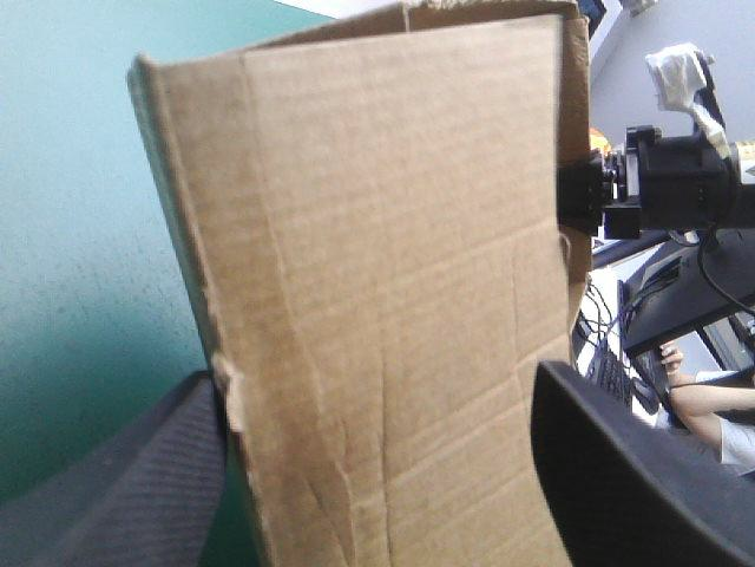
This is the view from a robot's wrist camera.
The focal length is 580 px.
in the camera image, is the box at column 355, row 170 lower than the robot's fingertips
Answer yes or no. No.
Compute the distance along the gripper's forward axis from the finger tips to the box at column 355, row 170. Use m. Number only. 0.021
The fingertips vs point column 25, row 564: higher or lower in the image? Higher.
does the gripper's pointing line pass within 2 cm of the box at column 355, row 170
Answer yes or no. No.
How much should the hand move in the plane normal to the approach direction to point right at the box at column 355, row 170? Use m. 0.005 left and 0.045 up
